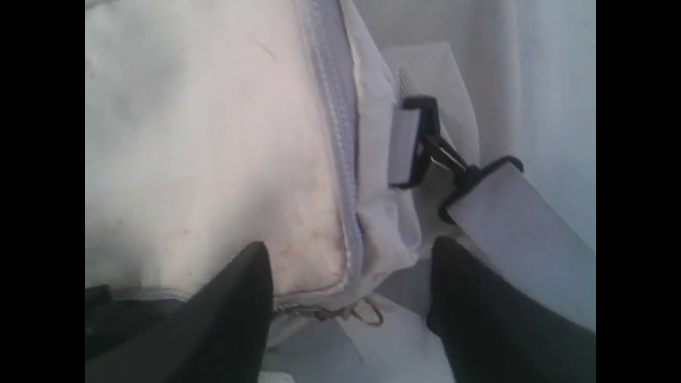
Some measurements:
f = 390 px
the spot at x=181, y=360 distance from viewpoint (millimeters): 64
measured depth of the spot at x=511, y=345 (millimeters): 67
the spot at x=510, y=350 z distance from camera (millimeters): 67
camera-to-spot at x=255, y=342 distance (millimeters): 104
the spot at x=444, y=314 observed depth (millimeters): 108
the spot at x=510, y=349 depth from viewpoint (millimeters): 67
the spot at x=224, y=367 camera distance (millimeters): 82
